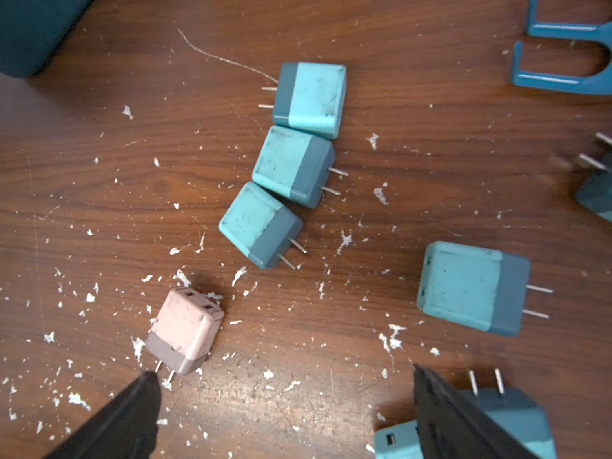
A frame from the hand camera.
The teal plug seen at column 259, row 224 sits 10.3 centimeters from the gripper's fingertips.
